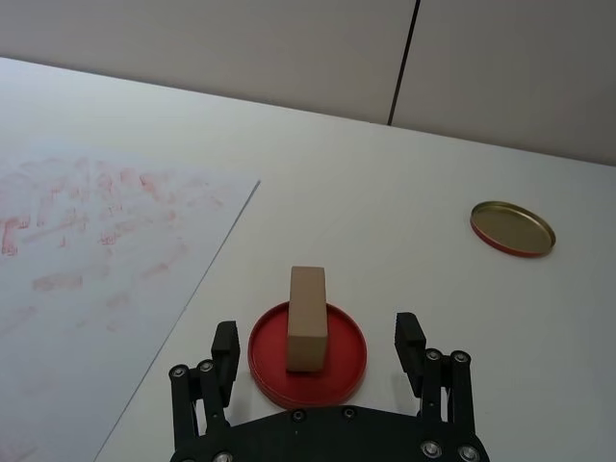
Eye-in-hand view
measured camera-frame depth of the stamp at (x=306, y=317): 18.1 centimeters
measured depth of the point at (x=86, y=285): 23.2 centimeters
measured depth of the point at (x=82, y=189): 30.0 centimeters
